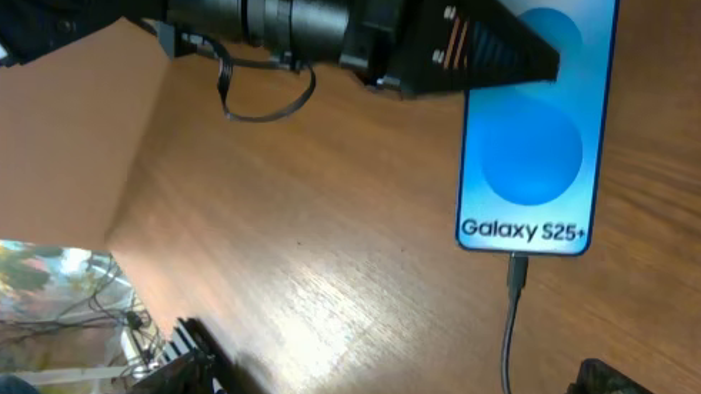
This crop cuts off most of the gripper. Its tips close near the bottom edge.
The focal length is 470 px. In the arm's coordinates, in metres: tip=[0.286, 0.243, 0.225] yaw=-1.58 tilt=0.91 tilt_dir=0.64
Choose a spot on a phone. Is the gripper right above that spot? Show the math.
Phone: pixel (533, 122)
Where the gripper would land: (639, 347)
Gap right in the picture ≈ -0.021 m
Gap up in the picture ≈ 0.117 m
Picture right, in the arm's axes = (cos(yaw), sin(yaw)) = (cos(-1.58), sin(-1.58)) = (-0.009, -1.000)
Picture up, in the arm's axes = (-sin(yaw), cos(yaw)) = (1.000, -0.009)
Move = gap right * picture right + gap up * picture up = -0.021 * (-0.009, -1.000) + 0.117 * (1.000, -0.009) = (0.117, 0.020) m
Target = tip + move = (0.286, 0.243) + (0.117, 0.020) = (0.403, 0.263) m
Length of the move = sqrt(0.117^2 + 0.020^2) = 0.119 m
Lined up (within 0.02 m)? 0.119 >= 0.02, so no
